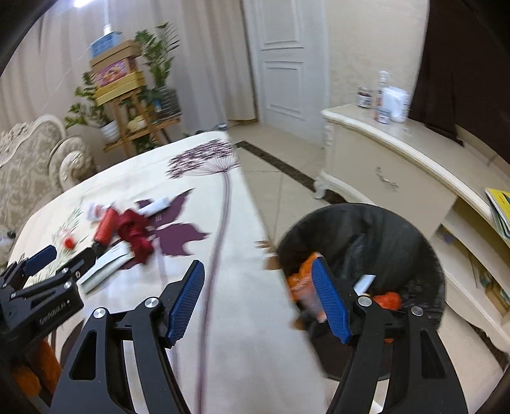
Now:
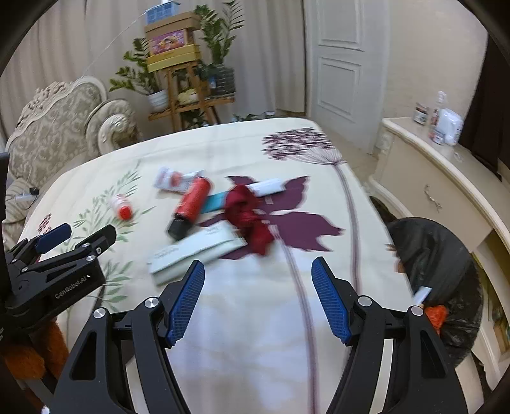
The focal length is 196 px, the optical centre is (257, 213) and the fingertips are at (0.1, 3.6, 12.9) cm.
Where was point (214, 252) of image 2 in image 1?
[113, 265]
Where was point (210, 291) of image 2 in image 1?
[112, 295]
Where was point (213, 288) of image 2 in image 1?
[114, 293]
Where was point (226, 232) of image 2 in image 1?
[124, 249]
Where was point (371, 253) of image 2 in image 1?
[236, 253]
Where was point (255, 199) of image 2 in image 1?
[145, 218]
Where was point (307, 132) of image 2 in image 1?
[211, 145]
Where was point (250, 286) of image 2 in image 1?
[135, 290]
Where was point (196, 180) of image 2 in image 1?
[108, 210]
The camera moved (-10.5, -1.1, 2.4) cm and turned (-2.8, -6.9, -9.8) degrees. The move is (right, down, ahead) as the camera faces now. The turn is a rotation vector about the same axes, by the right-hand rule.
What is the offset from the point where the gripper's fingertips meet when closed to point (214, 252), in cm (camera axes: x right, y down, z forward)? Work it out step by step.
Match in image 1: (113, 265)
Lens distortion: too large to triangulate
Estimated depth ≈ 16.2 cm
Right of the camera ≈ -3.7 cm
Down from the camera ≈ 3.3 cm
Offset = (right, down, depth) - fingertips = (-3.7, 3.3, 16.2) - (0.1, 3.6, 12.9) = (-3.8, -0.3, 3.3) cm
Is that point where the fingertips would close? no
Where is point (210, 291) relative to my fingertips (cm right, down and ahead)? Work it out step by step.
Match in image 1: (112, 295)
Lens distortion: too large to triangulate
Estimated depth ≈ 14.6 cm
Right of the camera ≈ -3.8 cm
Down from the camera ≈ 6.3 cm
Offset = (right, down, depth) - fingertips = (-3.8, 6.3, 14.6) - (0.1, 3.6, 12.9) = (-3.9, 2.7, 1.7) cm
Is that point where the fingertips would close? no
